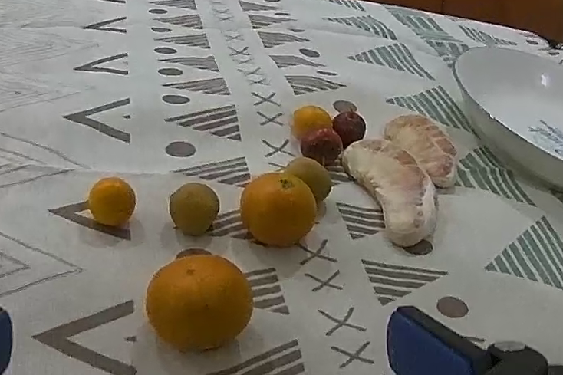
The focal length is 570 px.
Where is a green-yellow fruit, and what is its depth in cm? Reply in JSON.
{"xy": [192, 205], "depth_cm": 28.9}
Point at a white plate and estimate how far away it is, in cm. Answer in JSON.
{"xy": [542, 115], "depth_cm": 44.9}
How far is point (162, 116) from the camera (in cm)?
37.5
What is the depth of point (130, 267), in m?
0.27
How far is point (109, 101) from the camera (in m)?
0.38
